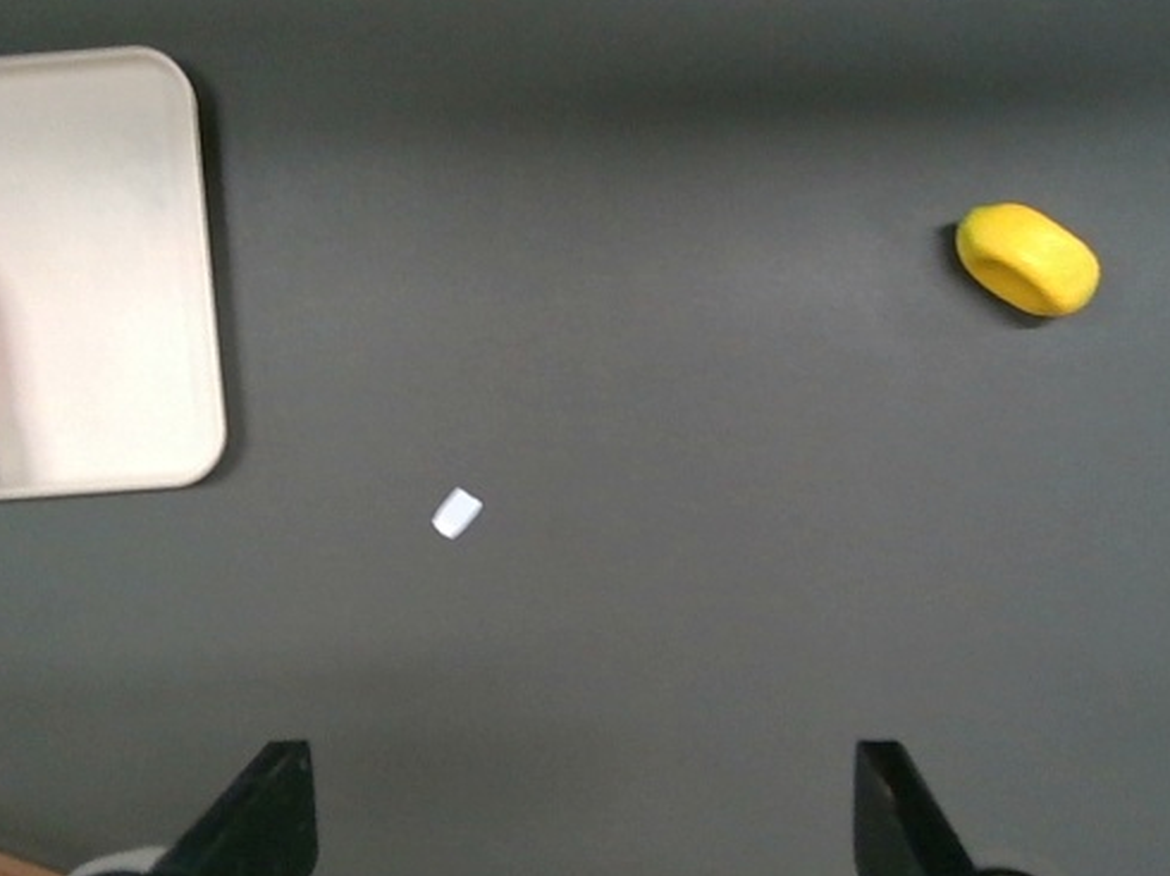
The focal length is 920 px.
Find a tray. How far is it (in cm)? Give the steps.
Position in the image: (56, 165)
Endpoints: (11, 58), (43, 494)
Size in pixels = √((43 − 11)² + (494 − 58)²) = 437 px
Physical size ≈ 27.4 cm
Distance from the camera = focal length × physical size / size in pixels = 920 × 27.4 / 437 = 57.7 cm
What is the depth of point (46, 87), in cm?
57.2
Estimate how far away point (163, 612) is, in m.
0.58
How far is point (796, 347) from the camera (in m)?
0.57
